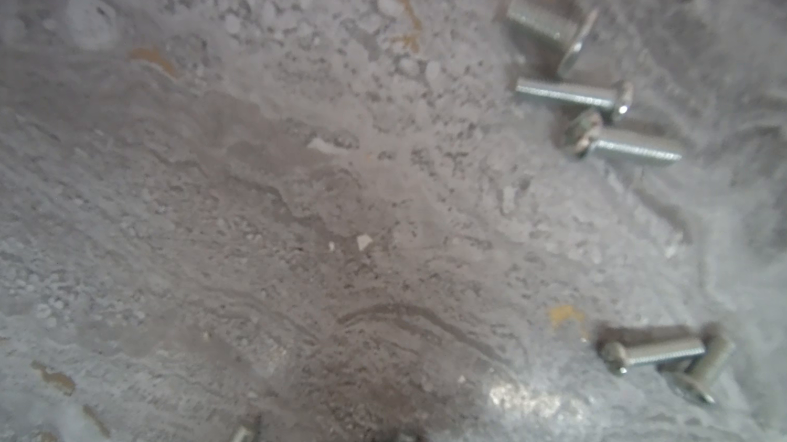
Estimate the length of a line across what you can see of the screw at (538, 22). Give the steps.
True span ≈ 1.5 cm
Opposite edges: (508, 7), (582, 45)
Span in the image = sqrt((582 - 508)^2 + (45 - 7)^2) = 83 px
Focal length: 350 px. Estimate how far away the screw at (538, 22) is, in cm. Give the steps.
Distance = focal length * true span / span in the image = 350 * 1.5 / 83 = 6.3 cm
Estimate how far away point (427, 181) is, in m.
0.078
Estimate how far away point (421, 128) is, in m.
0.076
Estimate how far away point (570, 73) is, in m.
0.072
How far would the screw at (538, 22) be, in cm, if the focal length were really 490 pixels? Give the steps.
Distance = focal length * true span / span in the image = 490 * 1.5 / 83 = 8.9 cm
